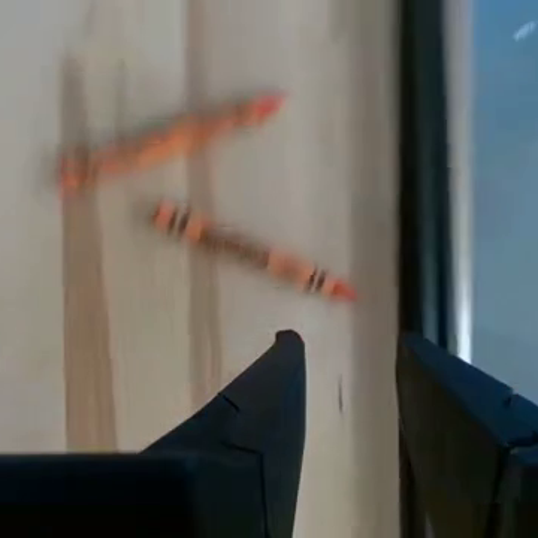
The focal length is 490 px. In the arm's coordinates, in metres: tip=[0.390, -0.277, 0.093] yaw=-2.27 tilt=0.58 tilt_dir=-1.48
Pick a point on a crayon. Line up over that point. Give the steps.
Crayon: at (175, 218)
Going straight down, the gripper lands at: (239, 323)
Gap right in the image ≈ -0.026 m
Gap up in the image ≈ 0.041 m
Image right, in the arm's axes = (cos(yaw), sin(yaw)) = (cos(-2.27), sin(-2.27)) = (-0.644, -0.765)
Image up, in the arm's axes = (-sin(yaw), cos(yaw)) = (0.765, -0.644)
Move = gap right · image right + gap up · image up = -0.026 · (-0.644, -0.765) + 0.041 · (0.765, -0.644) = (0.048, -0.007) m
New position = tip + move = (0.390, -0.277) + (0.048, -0.007) = (0.438, -0.284) m
Distance to move = √(0.048² + (-0.007)²) = 0.049 m
Lined up already (within 0.02 m)? 0.049 ≥ 0.02, so no
